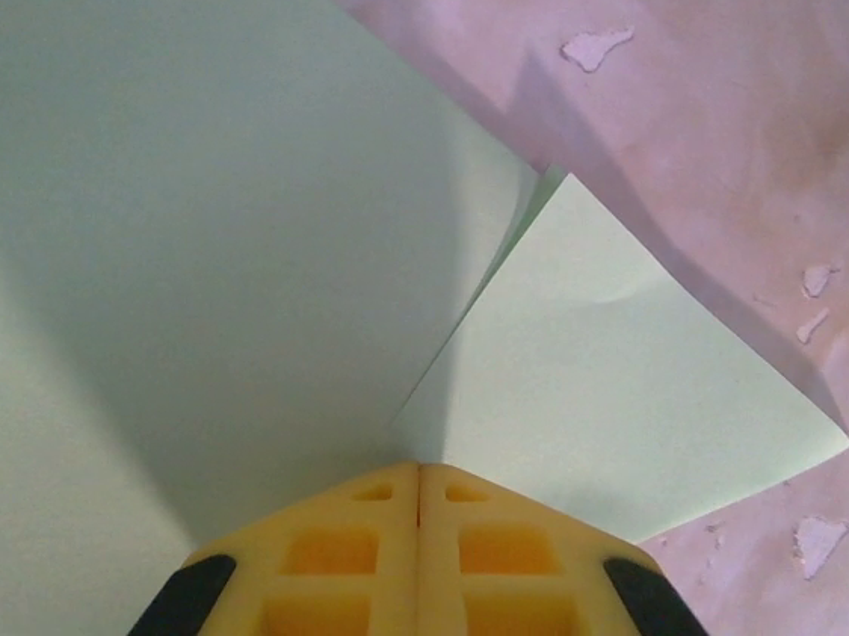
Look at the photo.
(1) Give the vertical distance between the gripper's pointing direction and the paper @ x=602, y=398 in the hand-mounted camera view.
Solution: 5 millimeters up.
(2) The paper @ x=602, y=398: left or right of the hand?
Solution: Right.
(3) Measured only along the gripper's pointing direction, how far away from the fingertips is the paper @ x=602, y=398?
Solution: 18 millimeters.
